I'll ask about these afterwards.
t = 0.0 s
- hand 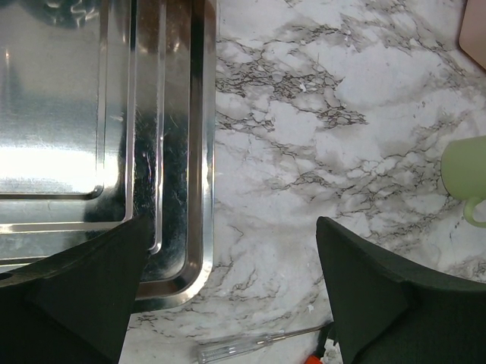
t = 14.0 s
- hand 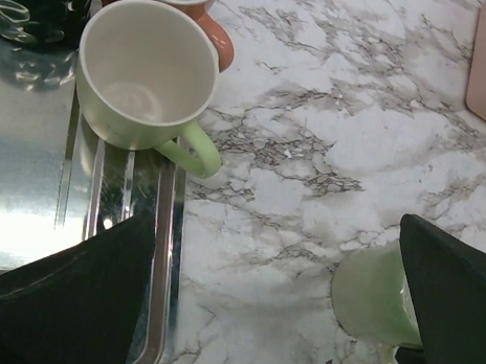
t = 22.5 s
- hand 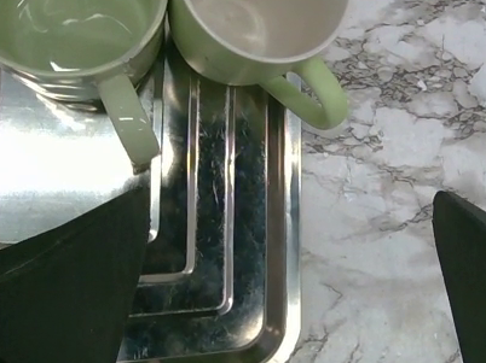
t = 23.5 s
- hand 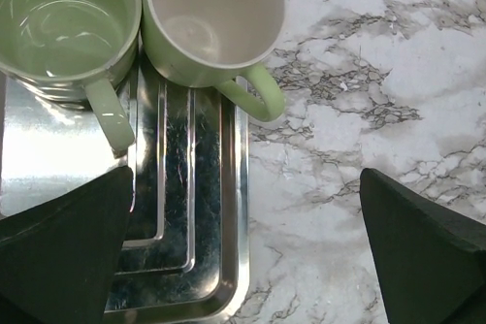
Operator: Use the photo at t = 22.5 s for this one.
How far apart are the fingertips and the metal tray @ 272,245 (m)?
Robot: 0.157 m.
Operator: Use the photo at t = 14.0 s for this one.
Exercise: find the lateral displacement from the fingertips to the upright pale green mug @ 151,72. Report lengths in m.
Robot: Left by 0.109 m.
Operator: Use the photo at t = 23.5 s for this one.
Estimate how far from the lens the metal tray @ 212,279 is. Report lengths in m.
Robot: 0.291 m.
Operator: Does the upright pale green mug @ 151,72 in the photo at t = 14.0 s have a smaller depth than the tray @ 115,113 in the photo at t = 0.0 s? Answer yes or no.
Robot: No.
